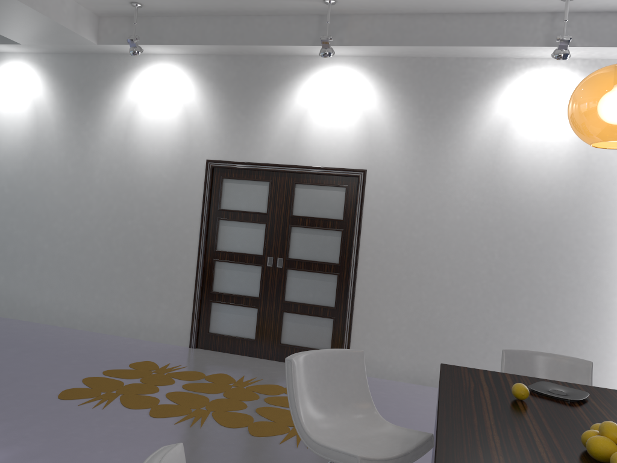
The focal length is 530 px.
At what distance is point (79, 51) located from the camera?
6.16 metres

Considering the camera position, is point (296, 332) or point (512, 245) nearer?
point (512, 245)

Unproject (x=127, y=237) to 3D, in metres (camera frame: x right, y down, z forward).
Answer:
(-2.05, 0.07, 6.05)

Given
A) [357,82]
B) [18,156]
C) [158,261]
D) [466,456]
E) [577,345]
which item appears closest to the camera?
[466,456]

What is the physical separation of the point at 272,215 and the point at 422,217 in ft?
5.09

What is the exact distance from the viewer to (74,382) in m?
4.33

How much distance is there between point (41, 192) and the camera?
20.8ft

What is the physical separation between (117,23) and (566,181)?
4.86 meters

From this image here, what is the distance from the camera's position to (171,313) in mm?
5899

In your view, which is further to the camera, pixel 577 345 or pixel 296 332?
pixel 296 332

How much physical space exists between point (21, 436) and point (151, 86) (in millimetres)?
3981

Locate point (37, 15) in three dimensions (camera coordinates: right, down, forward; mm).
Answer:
(-2583, -2060, 5097)

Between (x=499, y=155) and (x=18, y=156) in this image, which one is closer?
(x=499, y=155)

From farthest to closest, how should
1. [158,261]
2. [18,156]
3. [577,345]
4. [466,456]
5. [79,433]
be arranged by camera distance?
[18,156], [158,261], [577,345], [79,433], [466,456]

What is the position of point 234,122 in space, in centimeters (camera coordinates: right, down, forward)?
(-80, -118, 574)

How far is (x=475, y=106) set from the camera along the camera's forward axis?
5121 mm

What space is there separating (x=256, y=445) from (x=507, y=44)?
3932 mm

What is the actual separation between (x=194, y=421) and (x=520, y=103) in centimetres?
398

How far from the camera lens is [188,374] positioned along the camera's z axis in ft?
15.9

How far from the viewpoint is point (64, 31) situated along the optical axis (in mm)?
5503

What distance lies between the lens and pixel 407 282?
525cm

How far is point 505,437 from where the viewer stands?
1.81 m

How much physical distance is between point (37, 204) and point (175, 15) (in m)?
2.78
